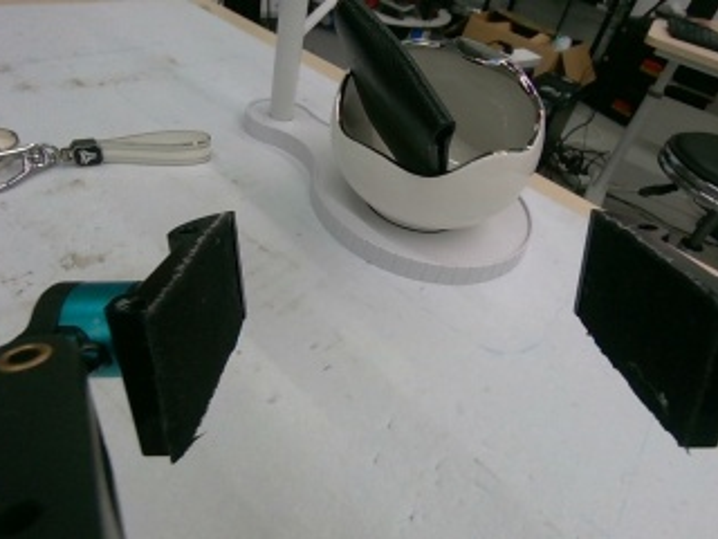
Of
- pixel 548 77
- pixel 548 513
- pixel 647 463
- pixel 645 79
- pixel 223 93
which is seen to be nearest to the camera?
pixel 548 513

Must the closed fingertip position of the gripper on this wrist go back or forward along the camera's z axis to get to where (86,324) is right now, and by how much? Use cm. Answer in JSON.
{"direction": "back", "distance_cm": 3.0}

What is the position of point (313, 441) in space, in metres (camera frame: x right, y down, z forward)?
(-0.020, 0.076, 0.216)

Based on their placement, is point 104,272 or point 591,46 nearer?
point 104,272

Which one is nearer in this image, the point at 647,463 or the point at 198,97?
the point at 647,463

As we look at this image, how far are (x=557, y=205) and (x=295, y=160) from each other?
22.5cm

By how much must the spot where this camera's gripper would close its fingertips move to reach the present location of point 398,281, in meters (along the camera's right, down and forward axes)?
(0.013, 0.001, 0.192)

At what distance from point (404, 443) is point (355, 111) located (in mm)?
197

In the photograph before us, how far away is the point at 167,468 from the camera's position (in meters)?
0.196

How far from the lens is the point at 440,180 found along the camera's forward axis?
0.266 meters

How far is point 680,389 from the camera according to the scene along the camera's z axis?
8.2cm

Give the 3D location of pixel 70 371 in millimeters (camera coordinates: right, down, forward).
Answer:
(-38, 14, 65)

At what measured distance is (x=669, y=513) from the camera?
221 millimetres

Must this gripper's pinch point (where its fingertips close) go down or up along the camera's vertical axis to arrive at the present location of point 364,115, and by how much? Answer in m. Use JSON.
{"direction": "up", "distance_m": 0.102}

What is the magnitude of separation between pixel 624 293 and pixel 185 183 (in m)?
0.303

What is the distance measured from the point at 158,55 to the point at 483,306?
0.402 metres

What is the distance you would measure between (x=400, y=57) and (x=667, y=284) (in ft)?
0.632

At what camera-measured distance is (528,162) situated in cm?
28.0

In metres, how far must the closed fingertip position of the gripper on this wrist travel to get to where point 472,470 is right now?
0.142

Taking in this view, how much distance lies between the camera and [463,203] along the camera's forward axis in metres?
0.280

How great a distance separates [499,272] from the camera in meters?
0.324

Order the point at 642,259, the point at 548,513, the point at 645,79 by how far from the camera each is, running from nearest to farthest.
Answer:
the point at 642,259, the point at 548,513, the point at 645,79

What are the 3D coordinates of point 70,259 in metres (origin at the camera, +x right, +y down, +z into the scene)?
(-0.156, -0.006, 0.267)

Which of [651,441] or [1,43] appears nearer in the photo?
[651,441]

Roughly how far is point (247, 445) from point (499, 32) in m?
2.479

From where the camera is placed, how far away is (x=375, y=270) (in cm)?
30.7

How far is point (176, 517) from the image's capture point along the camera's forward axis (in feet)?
0.602
